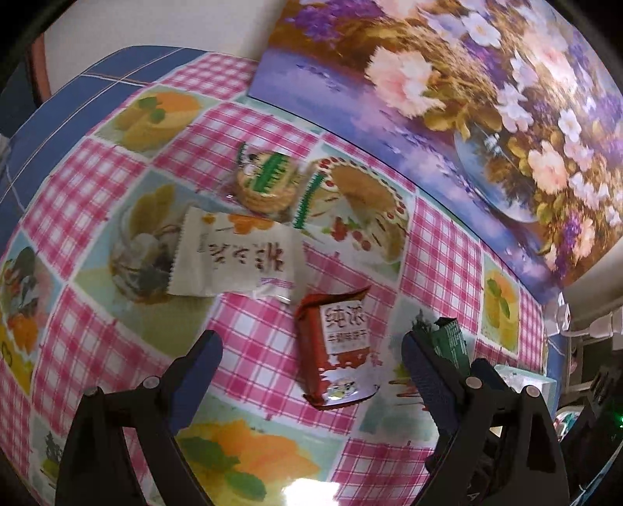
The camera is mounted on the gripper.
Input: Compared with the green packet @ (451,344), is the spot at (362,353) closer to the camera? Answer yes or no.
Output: Yes
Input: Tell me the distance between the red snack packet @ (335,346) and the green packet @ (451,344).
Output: 4.1 inches
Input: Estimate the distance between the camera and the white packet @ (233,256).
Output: 5.6 inches
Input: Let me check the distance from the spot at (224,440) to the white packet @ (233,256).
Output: 4.8 inches
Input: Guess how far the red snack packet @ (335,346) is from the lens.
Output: 5.3 inches
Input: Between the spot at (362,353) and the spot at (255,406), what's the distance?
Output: 3.0 inches
